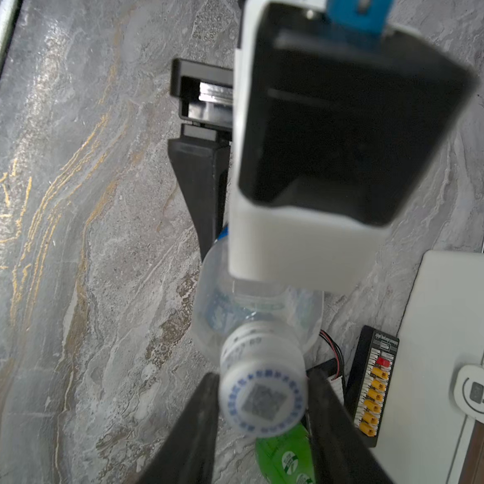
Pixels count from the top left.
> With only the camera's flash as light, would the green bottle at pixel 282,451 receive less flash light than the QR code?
yes
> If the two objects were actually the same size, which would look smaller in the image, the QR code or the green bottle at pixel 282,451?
the green bottle
